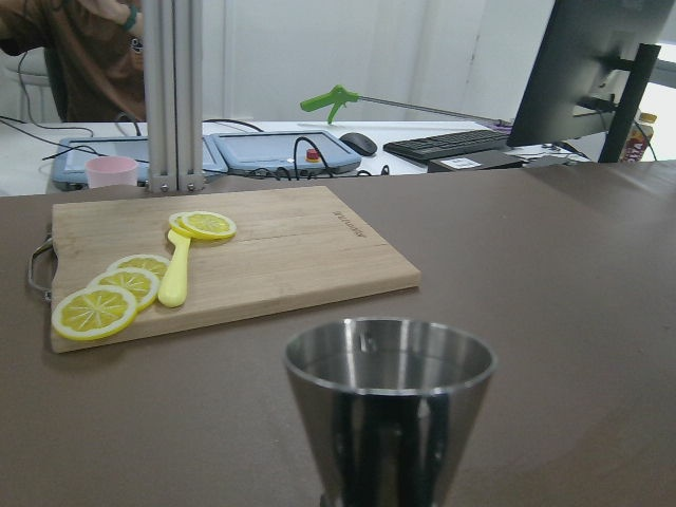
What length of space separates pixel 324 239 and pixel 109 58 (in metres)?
1.218

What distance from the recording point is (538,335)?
45.7 centimetres

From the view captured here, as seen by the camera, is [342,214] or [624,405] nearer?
[624,405]

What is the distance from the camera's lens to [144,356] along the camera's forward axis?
14.66 inches

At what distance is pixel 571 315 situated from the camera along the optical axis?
495 millimetres

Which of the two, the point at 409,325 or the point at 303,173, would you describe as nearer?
the point at 409,325

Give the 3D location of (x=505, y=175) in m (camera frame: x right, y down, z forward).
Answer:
(0.296, -0.143, 0.872)

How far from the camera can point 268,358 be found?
38.7 centimetres

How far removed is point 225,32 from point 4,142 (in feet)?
5.288

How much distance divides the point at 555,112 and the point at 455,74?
1.523m

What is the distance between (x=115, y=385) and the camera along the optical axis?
0.344 meters

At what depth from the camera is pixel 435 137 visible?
4.452 ft

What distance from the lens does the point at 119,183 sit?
0.744 meters

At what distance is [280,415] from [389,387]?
174mm

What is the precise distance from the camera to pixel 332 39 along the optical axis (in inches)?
103.51

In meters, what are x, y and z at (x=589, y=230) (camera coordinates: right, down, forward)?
(0.357, -0.036, 0.697)

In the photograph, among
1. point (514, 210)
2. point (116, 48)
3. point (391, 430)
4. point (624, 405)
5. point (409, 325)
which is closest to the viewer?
point (391, 430)

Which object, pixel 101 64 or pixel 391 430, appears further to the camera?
pixel 101 64

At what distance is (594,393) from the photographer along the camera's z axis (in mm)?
395

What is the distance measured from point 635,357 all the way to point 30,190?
2.980 ft

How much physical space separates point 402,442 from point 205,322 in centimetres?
29.2

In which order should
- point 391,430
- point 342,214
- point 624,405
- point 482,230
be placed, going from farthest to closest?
1. point 482,230
2. point 342,214
3. point 624,405
4. point 391,430

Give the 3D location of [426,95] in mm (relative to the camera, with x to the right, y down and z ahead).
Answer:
(455, -834, 2550)
